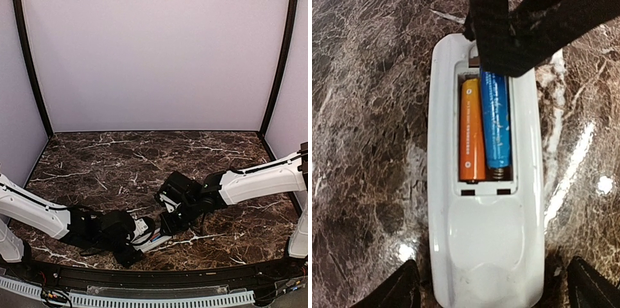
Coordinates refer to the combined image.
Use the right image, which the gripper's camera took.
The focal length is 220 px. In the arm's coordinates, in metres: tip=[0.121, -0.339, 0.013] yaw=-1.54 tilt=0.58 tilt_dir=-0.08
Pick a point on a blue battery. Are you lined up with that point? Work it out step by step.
Blue battery: pixel (496, 122)
Going straight down, the gripper lands at: (494, 271)
Offset right in the image ≈ 0.000 m
Offset up in the image ≈ 0.065 m
Image right, in the arm's axes = (cos(yaw), sin(yaw)) = (cos(-1.54), sin(-1.54)) = (0.031, -1.000)
Image up, in the arm's axes = (-sin(yaw), cos(yaw)) = (1.000, 0.031)
Move = offset right · image right + offset up · image up = 0.000 · (0.031, -1.000) + 0.065 · (1.000, 0.031) = (0.065, 0.002) m
Target = tip + move = (0.121, -0.339) + (0.065, 0.002) = (0.186, -0.337) m
Distance to move = √(0.065² + 0.002²) = 0.065 m
Lined up (within 0.02 m)? 0.065 ≥ 0.02, so no
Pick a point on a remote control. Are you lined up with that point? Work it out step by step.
Remote control: pixel (482, 244)
Going straight down, the gripper lands at: (494, 271)
Offset right in the image ≈ -0.005 m
Offset up in the image ≈ 0.017 m
Image right, in the arm's axes = (cos(yaw), sin(yaw)) = (cos(-1.54), sin(-1.54)) = (0.031, -1.000)
Image up, in the arm's axes = (-sin(yaw), cos(yaw)) = (1.000, 0.031)
Move = offset right · image right + offset up · image up = -0.005 · (0.031, -1.000) + 0.017 · (1.000, 0.031) = (0.017, 0.006) m
Target = tip + move = (0.121, -0.339) + (0.017, 0.006) = (0.138, -0.333) m
Distance to move = √(0.017² + 0.006²) = 0.018 m
Lined up (within 0.02 m)? 0.018 < 0.02, so yes
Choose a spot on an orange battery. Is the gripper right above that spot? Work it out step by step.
Orange battery: pixel (471, 131)
Going straight down, the gripper lands at: (494, 271)
Offset right in the image ≈ -0.009 m
Offset up in the image ≈ 0.061 m
Image right, in the arm's axes = (cos(yaw), sin(yaw)) = (cos(-1.54), sin(-1.54)) = (0.031, -1.000)
Image up, in the arm's axes = (-sin(yaw), cos(yaw)) = (1.000, 0.031)
Move = offset right · image right + offset up · image up = -0.009 · (0.031, -1.000) + 0.061 · (1.000, 0.031) = (0.061, 0.011) m
Target = tip + move = (0.121, -0.339) + (0.061, 0.011) = (0.182, -0.328) m
Distance to move = √(0.061² + 0.011²) = 0.062 m
Lined up (within 0.02 m)? 0.062 ≥ 0.02, so no
